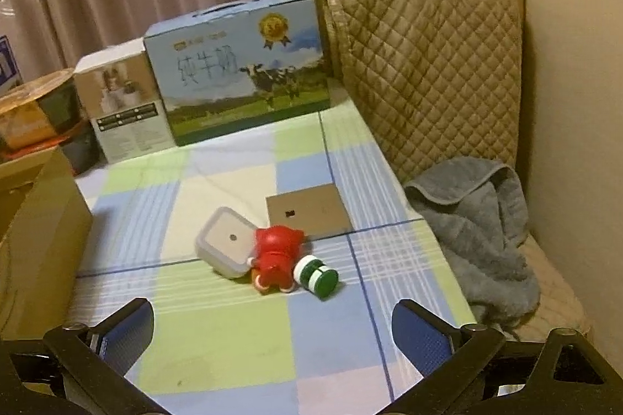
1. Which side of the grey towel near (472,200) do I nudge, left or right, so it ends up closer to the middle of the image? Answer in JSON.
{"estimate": "right"}
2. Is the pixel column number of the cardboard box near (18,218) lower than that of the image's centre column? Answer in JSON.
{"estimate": "yes"}
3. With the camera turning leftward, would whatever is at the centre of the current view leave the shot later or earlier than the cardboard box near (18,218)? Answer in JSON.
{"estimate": "earlier"}
